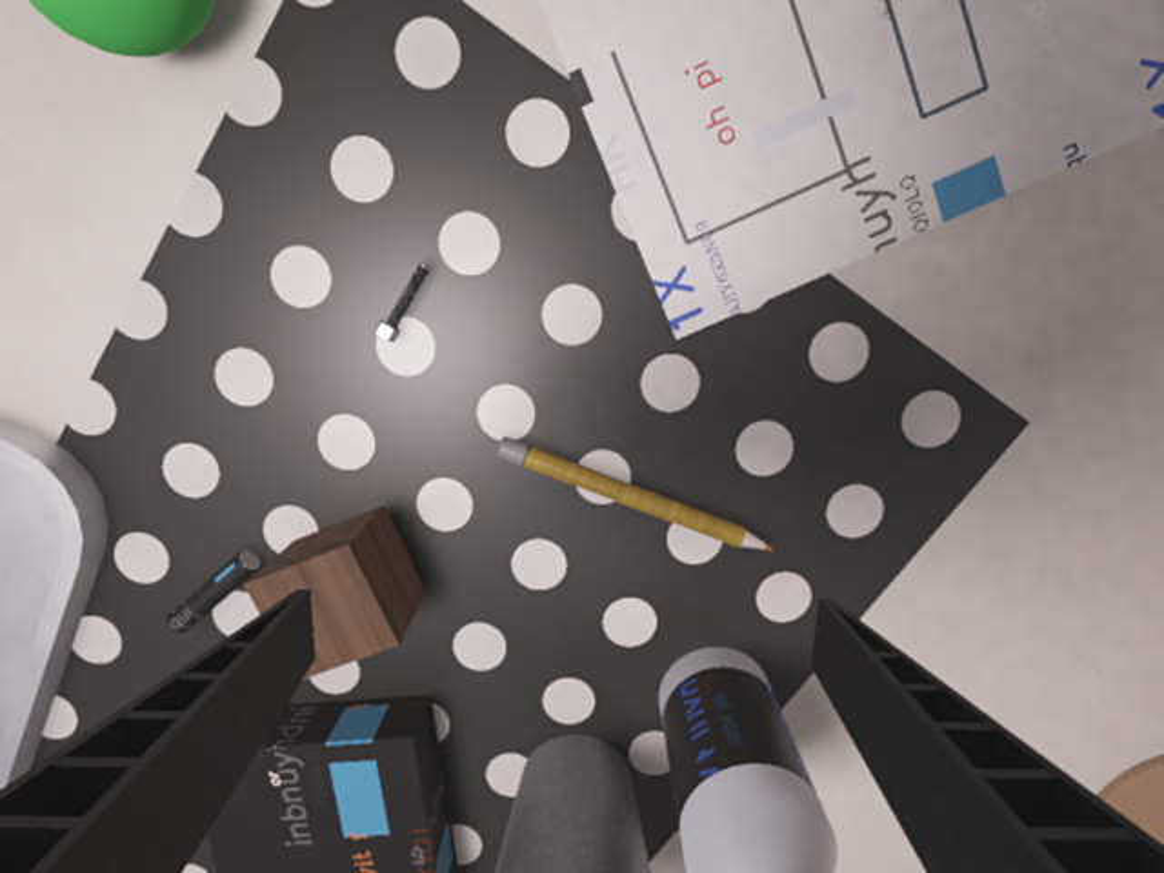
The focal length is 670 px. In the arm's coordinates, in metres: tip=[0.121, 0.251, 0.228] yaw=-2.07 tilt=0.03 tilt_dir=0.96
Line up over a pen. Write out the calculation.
Pen: pixel (628, 493)
Going straight down, the gripper lands at: (578, 453)
Gap right in the image ≈ 0.020 m
Gap up in the image ≈ -0.014 m
Image right, in the arm's axes = (cos(yaw), sin(yaw)) = (cos(-2.07), sin(-2.07)) = (-0.479, -0.878)
Image up, in the arm's axes = (-sin(yaw), cos(yaw)) = (0.878, -0.479)
Move = gap right * image right + gap up * image up = 0.020 * (-0.479, -0.878) + (-0.014) * (0.878, -0.479) = (-0.022, -0.011) m
Target = tip + move = (0.121, 0.251) + (-0.022, -0.011) = (0.099, 0.240) m
Distance to move = sqrt((-0.022)^2 + (-0.011)^2) = 0.025 m
Lined up before moving (within 0.02 m)? 0.025 >= 0.02, so no
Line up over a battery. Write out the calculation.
Battery: pixel (213, 592)
Going straight down, the gripper lands at: (578, 453)
Gap right in the image ≈ -0.146 m
Gap up in the image ≈ -0.059 m
Image right, in the arm's axes = (cos(yaw), sin(yaw)) = (cos(-2.07), sin(-2.07)) = (-0.479, -0.878)
Image up, in the arm's axes = (-sin(yaw), cos(yaw)) = (0.878, -0.479)
Move = gap right * image right + gap up * image up = -0.146 * (-0.479, -0.878) + (-0.059) * (0.878, -0.479) = (0.018, 0.156) m
Target = tip + move = (0.121, 0.251) + (0.018, 0.156) = (0.139, 0.407) m
Distance to move = sqrt(0.018^2 + 0.156^2) = 0.157 m
Lined up before moving (within 0.02 m)? 0.157 >= 0.02, so no
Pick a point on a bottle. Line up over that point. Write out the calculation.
Bottle: pixel (739, 772)
Going straight down, the gripper lands at: (578, 453)
Gap right in the image ≈ 0.054 m
Gap up in the image ≈ -0.085 m
Image right, in the arm's axes = (cos(yaw), sin(yaw)) = (cos(-2.07), sin(-2.07)) = (-0.479, -0.878)
Image up, in the arm's axes = (-sin(yaw), cos(yaw)) = (0.878, -0.479)
Move = gap right * image right + gap up * image up = 0.054 * (-0.479, -0.878) + (-0.085) * (0.878, -0.479) = (-0.100, -0.007) m
Target = tip + move = (0.121, 0.251) + (-0.100, -0.007) = (0.021, 0.244) m
Distance to move = sqrt((-0.100)^2 + (-0.007)^2) = 0.100 m
Lined up before moving (within 0.02 m)? 0.100 >= 0.02, so no
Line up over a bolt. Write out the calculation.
Bolt: pixel (402, 306)
Going straight down, the gripper lands at: (578, 453)
Gap right in the image ≈ -0.066 m
Gap up in the image ≈ 0.056 m
Image right, in the arm's axes = (cos(yaw), sin(yaw)) = (cos(-2.07), sin(-2.07)) = (-0.479, -0.878)
Image up, in the arm's axes = (-sin(yaw), cos(yaw)) = (0.878, -0.479)
Move = gap right * image right + gap up * image up = -0.066 * (-0.479, -0.878) + 0.056 * (0.878, -0.479) = (0.081, 0.031) m
Target = tip + move = (0.121, 0.251) + (0.081, 0.031) = (0.202, 0.282) m
Distance to move = sqrt(0.081^2 + 0.031^2) = 0.087 m
Lined up before moving (within 0.02 m)? 0.087 >= 0.02, so no
